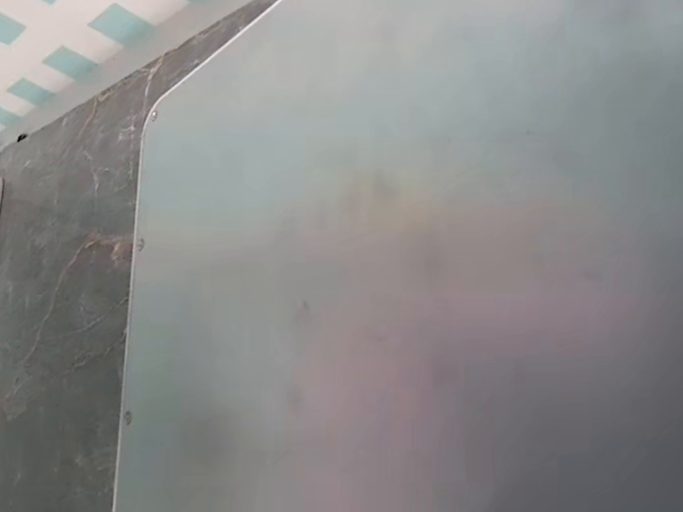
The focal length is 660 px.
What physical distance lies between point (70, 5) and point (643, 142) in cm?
27.0

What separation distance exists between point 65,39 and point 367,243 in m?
0.25

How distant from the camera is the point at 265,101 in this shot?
18.9 centimetres

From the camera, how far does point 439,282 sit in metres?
0.14

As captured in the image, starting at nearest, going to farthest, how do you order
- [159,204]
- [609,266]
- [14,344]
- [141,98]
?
[609,266] → [159,204] → [141,98] → [14,344]

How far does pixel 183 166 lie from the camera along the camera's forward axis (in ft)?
0.68

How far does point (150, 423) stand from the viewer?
0.19 metres

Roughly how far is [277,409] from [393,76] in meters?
0.08

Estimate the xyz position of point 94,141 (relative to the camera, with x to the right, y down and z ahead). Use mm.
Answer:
(-108, -47, 270)

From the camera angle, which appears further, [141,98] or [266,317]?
[141,98]

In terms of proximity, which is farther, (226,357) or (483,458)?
(226,357)

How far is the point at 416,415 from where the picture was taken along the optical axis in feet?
0.44

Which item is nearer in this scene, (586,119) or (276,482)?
(586,119)

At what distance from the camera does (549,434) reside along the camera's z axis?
0.381 feet

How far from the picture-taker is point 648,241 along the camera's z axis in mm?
113

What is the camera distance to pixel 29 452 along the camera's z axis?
24.0 centimetres

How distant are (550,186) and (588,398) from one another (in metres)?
0.03

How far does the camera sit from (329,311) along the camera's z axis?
0.15m

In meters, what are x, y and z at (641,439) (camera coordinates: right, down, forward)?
(0.041, 0.024, 0.108)

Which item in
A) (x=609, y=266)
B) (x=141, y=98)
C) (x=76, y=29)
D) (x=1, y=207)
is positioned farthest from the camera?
(x=1, y=207)

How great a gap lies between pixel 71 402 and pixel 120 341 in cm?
3.6

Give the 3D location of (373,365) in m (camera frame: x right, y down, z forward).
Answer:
(0.005, 0.020, 0.142)
